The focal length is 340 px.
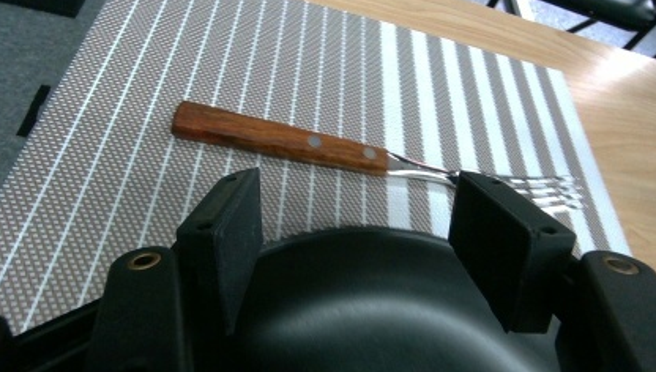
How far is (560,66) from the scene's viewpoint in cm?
26.6

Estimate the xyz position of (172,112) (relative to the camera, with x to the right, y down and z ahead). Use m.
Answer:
(-0.072, -0.034, 0.158)

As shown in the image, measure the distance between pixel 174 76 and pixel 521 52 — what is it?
0.805 feet

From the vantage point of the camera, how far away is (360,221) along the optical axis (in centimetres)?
15.8

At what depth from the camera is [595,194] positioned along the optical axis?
20.9 centimetres

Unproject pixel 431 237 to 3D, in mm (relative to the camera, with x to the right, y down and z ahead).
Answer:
(36, 18, 121)

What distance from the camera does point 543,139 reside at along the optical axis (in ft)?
0.720

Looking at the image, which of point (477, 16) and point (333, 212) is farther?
point (477, 16)

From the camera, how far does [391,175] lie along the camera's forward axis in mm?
174

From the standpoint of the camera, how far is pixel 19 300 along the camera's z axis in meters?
0.112

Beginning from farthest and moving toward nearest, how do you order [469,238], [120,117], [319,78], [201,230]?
[319,78]
[120,117]
[469,238]
[201,230]

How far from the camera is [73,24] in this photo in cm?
88.9

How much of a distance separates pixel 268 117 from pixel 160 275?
0.394 feet

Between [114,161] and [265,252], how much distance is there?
0.287ft

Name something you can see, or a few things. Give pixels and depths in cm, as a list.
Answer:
- fork (308, 144): 16.0 cm

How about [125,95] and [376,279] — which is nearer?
[376,279]

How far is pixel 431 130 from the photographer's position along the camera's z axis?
0.196 metres

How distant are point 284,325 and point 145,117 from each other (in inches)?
4.52
